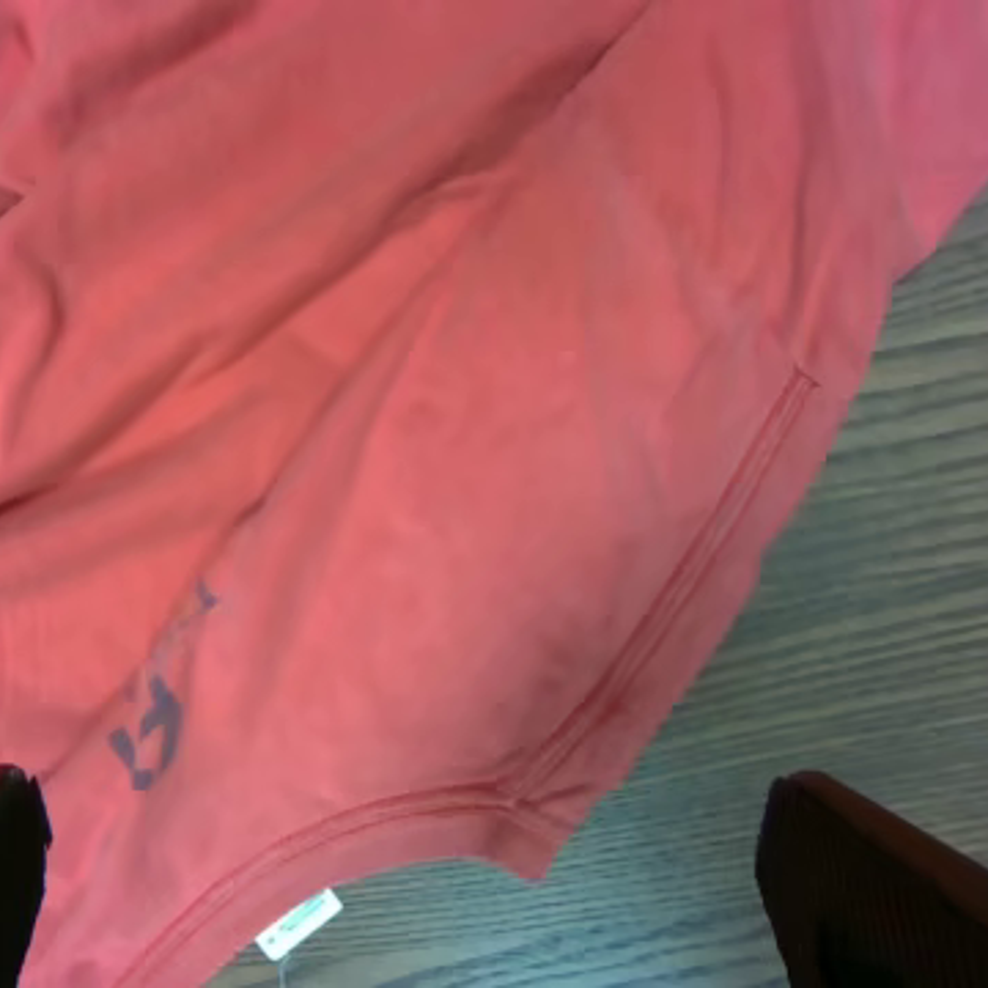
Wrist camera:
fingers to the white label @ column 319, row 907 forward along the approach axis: 14.3 centimeters
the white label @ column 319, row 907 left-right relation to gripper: Left
